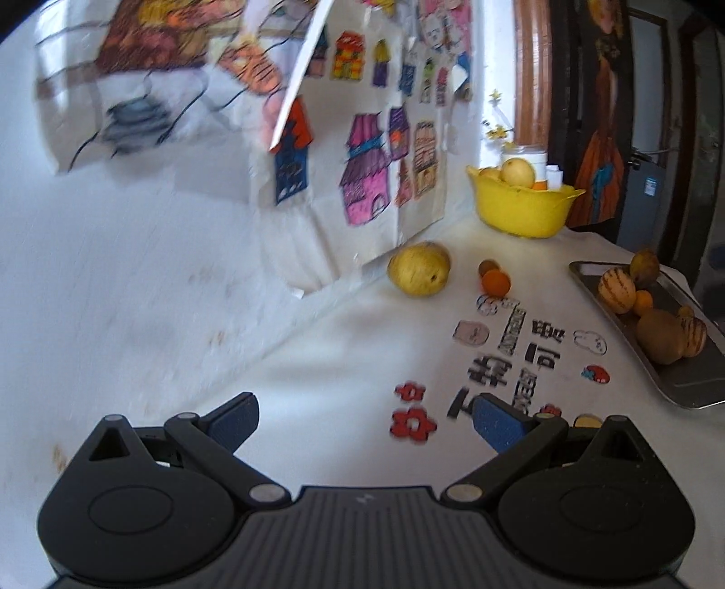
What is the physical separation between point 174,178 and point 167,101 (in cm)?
4.8

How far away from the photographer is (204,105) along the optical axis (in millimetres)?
157

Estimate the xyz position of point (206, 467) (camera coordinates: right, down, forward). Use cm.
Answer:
(-3.8, 3.6, 6.7)

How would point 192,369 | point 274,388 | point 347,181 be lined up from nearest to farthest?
point 192,369 → point 274,388 → point 347,181

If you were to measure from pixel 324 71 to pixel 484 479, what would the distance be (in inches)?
10.90

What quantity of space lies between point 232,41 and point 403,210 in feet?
0.905

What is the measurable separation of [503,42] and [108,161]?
2.375 feet

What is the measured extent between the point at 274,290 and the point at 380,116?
0.661 ft

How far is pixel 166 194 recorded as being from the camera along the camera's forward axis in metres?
0.162

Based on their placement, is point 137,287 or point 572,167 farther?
point 572,167

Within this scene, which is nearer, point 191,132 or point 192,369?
point 191,132

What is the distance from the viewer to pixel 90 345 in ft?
0.469

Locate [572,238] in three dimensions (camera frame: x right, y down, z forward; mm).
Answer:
(399, -147, 550)

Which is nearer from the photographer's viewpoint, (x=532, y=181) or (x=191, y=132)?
(x=191, y=132)

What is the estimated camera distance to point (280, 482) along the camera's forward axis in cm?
17.4

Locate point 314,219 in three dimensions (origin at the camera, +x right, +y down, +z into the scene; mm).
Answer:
(-43, -78, 269)

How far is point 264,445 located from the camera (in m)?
0.195

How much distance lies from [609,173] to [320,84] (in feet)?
4.160

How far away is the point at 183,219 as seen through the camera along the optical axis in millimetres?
177

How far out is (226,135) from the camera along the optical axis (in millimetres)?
179

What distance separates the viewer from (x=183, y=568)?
3.6 cm

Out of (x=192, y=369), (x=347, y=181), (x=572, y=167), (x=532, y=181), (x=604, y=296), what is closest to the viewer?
(x=192, y=369)

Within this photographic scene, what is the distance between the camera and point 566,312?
1.100ft
